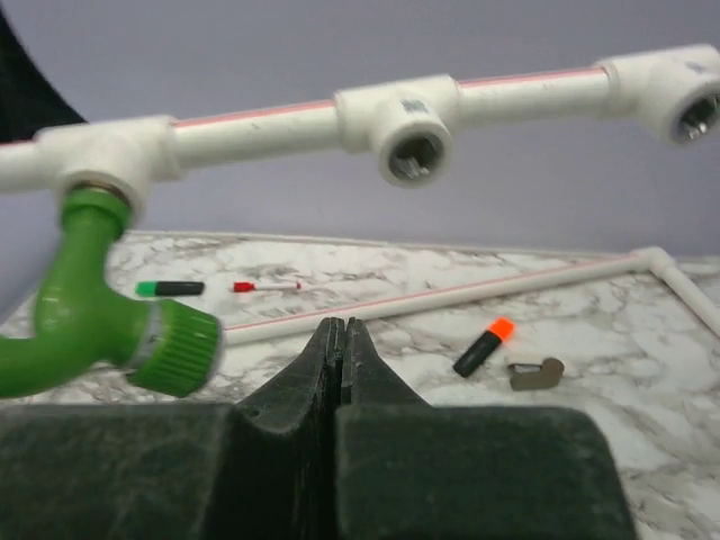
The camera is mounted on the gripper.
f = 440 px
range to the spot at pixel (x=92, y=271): 17 cm
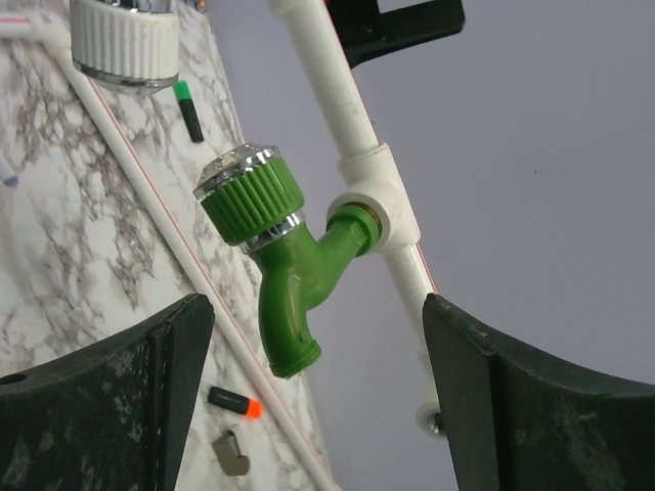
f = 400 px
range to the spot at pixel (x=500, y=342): 9 cm
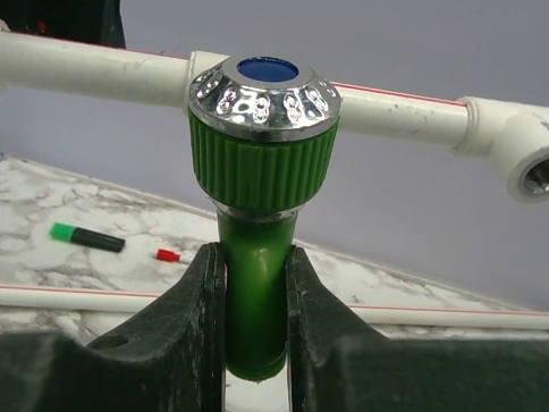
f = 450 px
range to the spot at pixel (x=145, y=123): 72 cm
